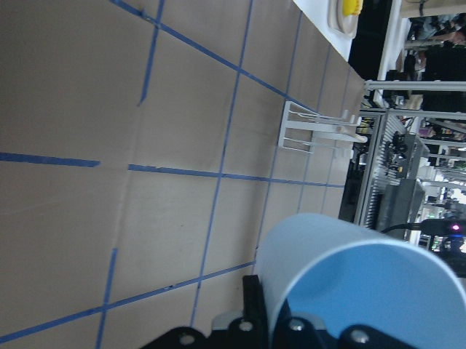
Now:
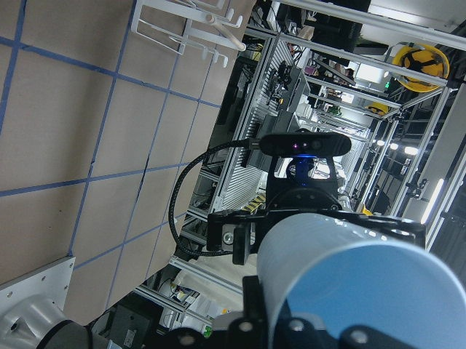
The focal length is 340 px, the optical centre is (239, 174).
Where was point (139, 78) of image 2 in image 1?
[284, 178]
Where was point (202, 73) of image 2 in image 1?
[327, 162]
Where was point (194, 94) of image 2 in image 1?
[322, 180]
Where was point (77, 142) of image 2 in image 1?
[248, 234]
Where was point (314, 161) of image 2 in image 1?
moved
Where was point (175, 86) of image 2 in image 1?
[309, 178]
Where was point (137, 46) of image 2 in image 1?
[282, 155]
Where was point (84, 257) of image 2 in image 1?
hidden
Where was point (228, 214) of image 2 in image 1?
moved
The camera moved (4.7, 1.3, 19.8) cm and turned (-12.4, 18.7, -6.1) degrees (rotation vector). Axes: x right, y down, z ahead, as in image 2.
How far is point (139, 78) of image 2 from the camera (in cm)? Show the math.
Match in image 1: (284, 178)
Lens distortion: small
Without the rotation = (284, 178) rotated by (12.4, -18.7, 6.1) degrees = (175, 101)
Shift in x = 175 - 139 = 36 px
Pixels from centre = 175 - 239 = -64 px
Depth = (focal length * move right - pixels from centre * move ahead) / shift = (340 * 4.7 - (-64) * 19.8) / 36 = (1598 - (-1267.2)) / 36 = 2865.2 / 36 = 79.6 cm
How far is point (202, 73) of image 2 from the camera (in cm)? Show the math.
Match in image 1: (327, 162)
Lens distortion: small
Without the rotation = (327, 162) rotated by (12.4, -18.7, 6.1) degrees = (220, 91)
Shift in x = 220 - 202 = 18 px
Pixels from centre = 220 - 239 = -19 px
Depth = (focal length * move right - pixels from centre * move ahead) / shift = (340 * 4.7 - (-19) * 19.8) / 18 = (1598 - (-376.2)) / 18 = 1974.2 / 18 = 109.7 cm
